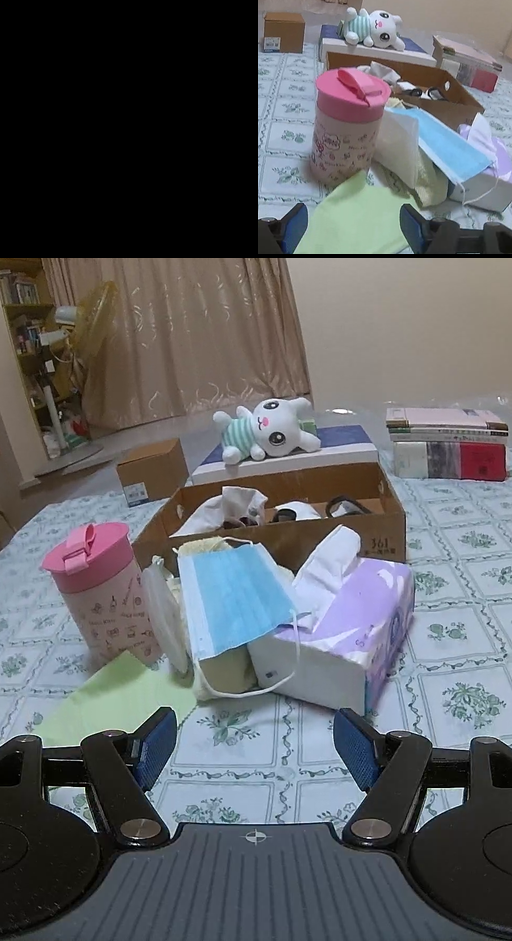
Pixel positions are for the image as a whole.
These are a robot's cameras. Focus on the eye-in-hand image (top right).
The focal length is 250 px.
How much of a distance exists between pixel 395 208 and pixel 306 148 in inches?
6.37

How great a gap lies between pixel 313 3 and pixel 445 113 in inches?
67.80

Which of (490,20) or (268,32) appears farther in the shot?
(490,20)

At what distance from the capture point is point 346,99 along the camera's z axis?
256 millimetres

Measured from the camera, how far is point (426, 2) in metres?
1.502

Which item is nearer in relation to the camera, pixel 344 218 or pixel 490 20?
pixel 344 218

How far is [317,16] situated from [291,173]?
1126mm

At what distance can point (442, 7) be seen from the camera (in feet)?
5.078

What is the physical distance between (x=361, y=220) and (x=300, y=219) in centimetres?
18.6

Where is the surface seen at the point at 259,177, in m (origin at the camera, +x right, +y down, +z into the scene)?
(-0.164, 0.065, 0.293)

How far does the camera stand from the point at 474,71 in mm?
806

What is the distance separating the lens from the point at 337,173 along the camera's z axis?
1.026 feet

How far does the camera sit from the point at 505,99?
0.829 meters

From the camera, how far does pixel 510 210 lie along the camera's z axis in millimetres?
365

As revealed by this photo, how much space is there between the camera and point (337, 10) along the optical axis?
158.0 centimetres

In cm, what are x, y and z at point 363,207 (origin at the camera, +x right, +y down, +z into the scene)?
(-2.7, 10.2, 30.6)

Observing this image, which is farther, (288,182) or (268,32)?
(268,32)
